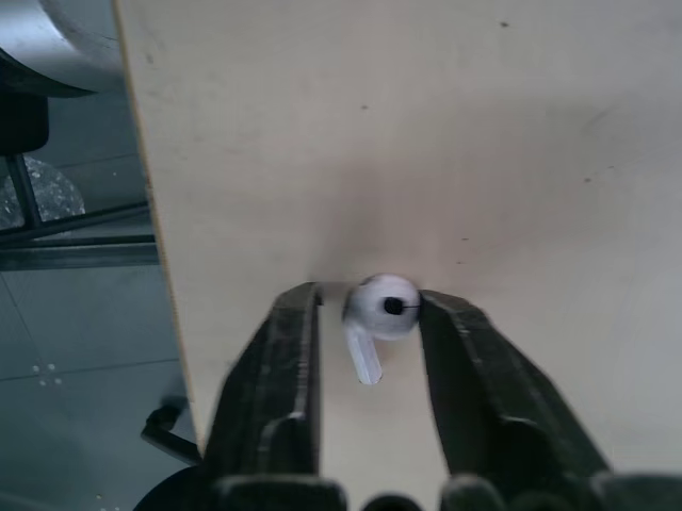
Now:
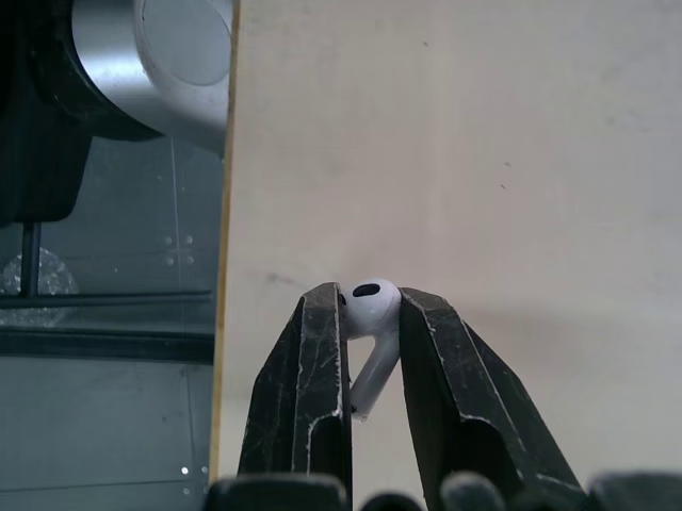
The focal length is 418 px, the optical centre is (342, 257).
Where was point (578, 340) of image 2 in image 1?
hidden
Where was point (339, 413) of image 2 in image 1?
on the gripper
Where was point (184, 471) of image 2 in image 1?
hidden
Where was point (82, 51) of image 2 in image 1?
out of view
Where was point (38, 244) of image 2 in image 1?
[27, 172]
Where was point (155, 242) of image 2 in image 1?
hidden
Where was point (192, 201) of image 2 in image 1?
hidden
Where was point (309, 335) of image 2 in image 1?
on the gripper
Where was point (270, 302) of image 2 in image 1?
hidden
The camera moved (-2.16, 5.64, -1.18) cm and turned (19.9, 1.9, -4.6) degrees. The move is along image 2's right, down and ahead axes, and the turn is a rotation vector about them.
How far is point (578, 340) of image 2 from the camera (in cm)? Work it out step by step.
Match in image 1: hidden, so can't triangulate
Depth by eye ≈ 10.0 cm
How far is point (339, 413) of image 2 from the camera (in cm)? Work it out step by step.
Match in image 1: it moves with the camera, so can't triangulate
Depth by eye ≈ 5.9 cm
